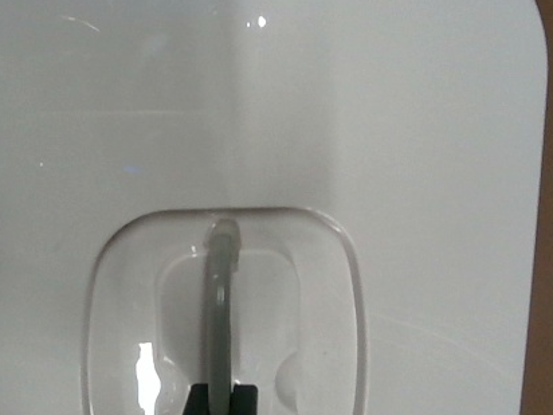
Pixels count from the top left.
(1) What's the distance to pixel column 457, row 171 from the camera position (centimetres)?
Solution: Roughly 17.8 centimetres from the viewpoint.
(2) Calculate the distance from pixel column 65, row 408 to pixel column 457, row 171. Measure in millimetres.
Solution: Around 154 millimetres, point to point.
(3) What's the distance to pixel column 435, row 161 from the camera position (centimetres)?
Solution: Maybe 17.7 centimetres.
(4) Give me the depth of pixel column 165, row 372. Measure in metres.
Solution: Depth: 0.170 metres.
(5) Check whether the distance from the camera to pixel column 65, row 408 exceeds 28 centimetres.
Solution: No.
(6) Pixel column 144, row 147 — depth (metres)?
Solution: It's about 0.162 metres away.
